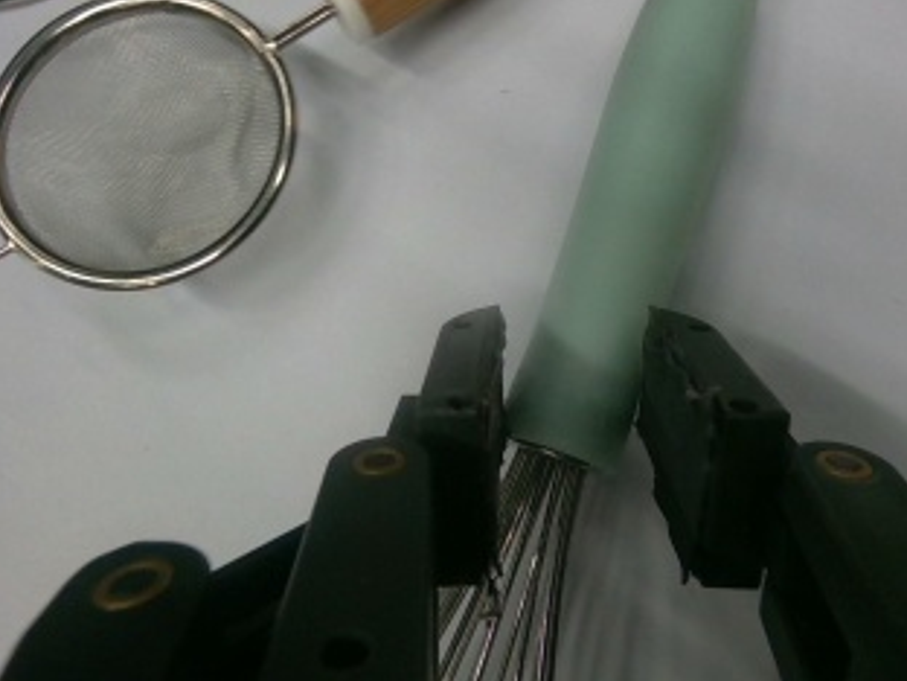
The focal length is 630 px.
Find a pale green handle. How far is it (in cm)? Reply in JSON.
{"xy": [667, 117], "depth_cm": 10.4}
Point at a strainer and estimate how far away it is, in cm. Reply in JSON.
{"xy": [138, 146], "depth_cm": 17.2}
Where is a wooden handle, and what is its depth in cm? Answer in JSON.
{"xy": [373, 18], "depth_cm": 14.0}
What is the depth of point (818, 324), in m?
0.124
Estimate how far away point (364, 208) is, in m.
0.152
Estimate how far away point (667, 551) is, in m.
0.120
